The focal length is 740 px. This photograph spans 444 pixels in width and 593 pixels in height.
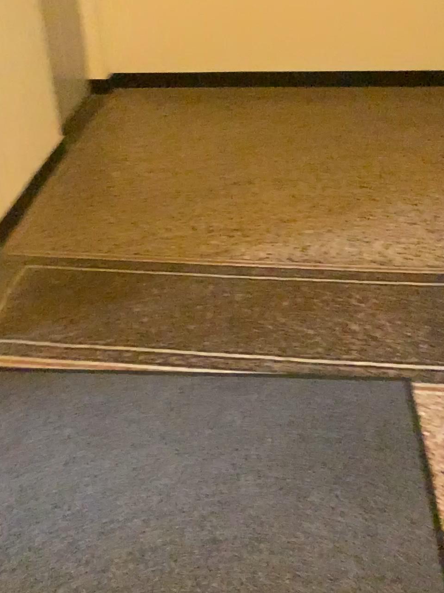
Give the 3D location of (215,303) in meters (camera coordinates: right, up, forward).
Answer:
(-0.02, -0.03, 2.63)

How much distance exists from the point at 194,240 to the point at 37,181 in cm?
100

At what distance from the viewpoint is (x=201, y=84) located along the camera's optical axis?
184 inches

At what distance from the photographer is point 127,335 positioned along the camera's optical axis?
248 cm

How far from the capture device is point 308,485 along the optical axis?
1892 millimetres

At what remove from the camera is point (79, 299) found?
2674 millimetres

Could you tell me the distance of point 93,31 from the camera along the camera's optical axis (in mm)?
4505

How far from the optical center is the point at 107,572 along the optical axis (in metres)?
1.68

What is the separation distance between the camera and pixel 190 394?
221 cm

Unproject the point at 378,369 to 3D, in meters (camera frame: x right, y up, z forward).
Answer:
(0.48, -0.23, 2.28)

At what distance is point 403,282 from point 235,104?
2.06 m

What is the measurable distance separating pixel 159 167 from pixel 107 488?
209cm

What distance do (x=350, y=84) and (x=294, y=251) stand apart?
2.04 m

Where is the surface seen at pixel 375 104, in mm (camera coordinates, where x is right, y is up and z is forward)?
(881, 1101, 4294)

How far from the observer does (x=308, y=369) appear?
2.29 meters

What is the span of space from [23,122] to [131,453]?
2.01 metres

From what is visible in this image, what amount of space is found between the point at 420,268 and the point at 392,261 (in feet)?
0.36

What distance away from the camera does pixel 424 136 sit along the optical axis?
388 cm
